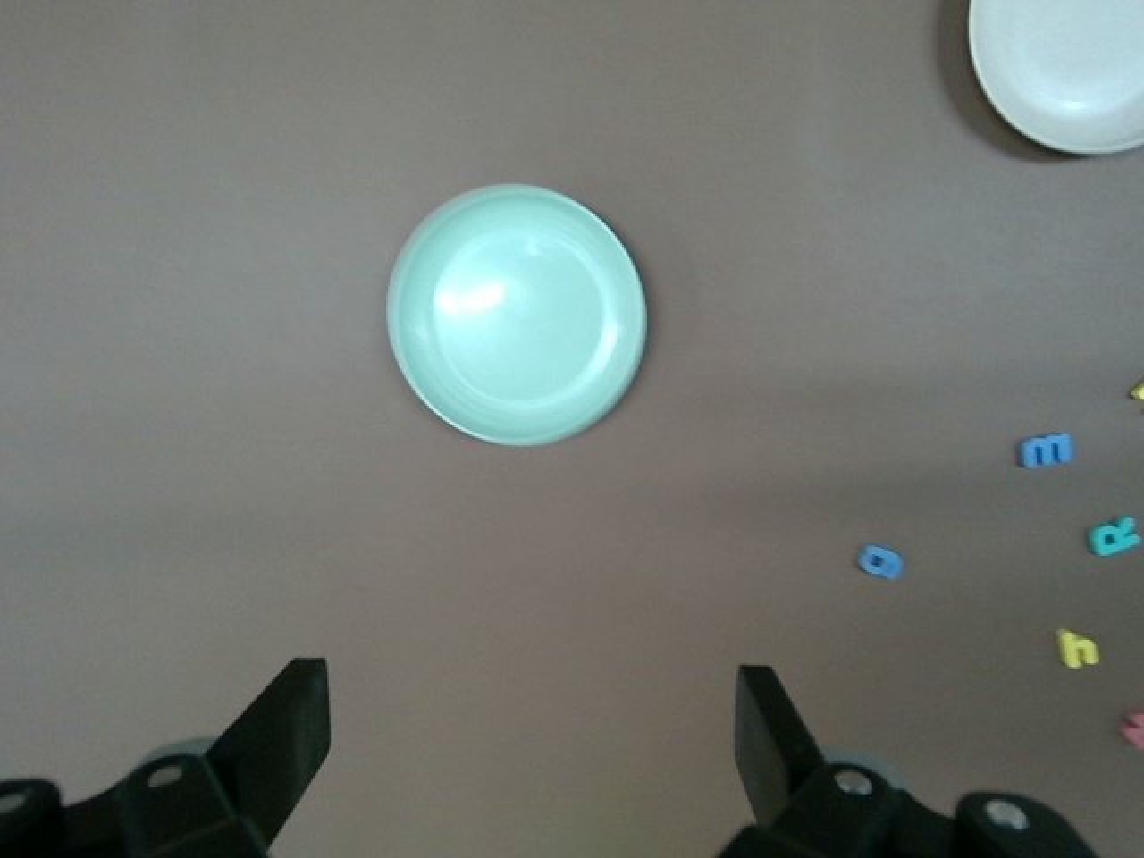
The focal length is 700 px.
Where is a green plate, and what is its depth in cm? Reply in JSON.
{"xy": [515, 313], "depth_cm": 56.6}
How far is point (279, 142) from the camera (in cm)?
55.4
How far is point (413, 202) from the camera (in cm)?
55.9
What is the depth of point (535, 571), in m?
0.604
